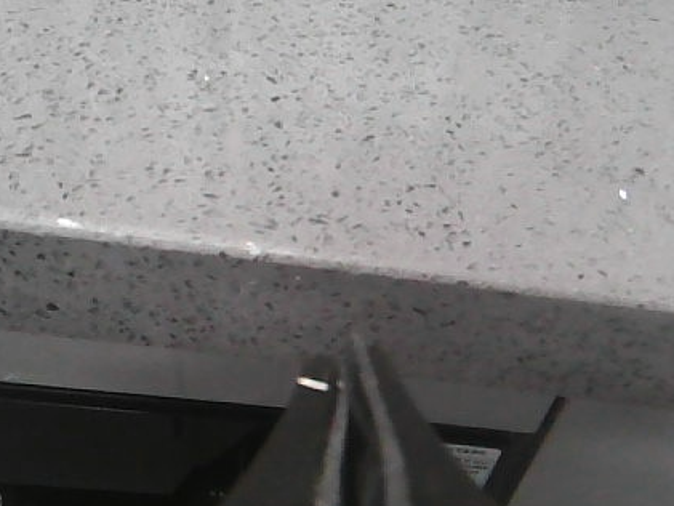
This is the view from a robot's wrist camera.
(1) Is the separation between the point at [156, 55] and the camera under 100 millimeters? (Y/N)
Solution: N
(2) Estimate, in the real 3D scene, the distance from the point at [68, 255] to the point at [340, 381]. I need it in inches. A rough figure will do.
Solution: I get 4 inches.
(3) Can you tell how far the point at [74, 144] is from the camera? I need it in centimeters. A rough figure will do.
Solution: Looks like 19 centimeters.
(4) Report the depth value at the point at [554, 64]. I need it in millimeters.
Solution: It's about 237 millimeters away.
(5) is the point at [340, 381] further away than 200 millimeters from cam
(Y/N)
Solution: N
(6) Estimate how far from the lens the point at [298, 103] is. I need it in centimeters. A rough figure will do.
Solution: 21 centimeters.
